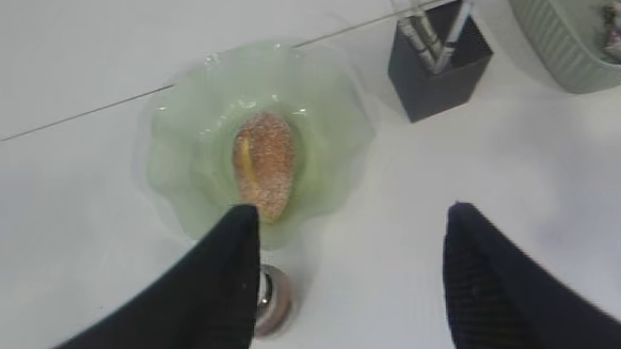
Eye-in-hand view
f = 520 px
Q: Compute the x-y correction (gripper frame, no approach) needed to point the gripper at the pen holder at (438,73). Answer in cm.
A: In gripper coordinates, pointing the fingers straight at the pen holder at (438,73) calls for a shift of 9.5 centimetres right and 9.5 centimetres down.
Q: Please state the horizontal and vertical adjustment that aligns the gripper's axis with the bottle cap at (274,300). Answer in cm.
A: Aligning the claw with the bottle cap at (274,300) in the end effector's frame takes 5.4 centimetres left and 20.5 centimetres down.
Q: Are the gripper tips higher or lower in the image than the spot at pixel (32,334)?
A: The gripper tips are higher in the image.
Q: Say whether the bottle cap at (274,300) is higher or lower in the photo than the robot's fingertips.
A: The bottle cap at (274,300) is lower in the photo.
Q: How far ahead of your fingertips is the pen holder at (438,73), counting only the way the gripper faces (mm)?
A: Along the tool axis, the pen holder at (438,73) sits beyond the tool tip by 423 millimetres.
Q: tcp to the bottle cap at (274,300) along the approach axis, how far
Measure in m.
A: Only counting the approach direction, the bottle cap at (274,300) is forward of the fingertip plane by 0.212 metres.
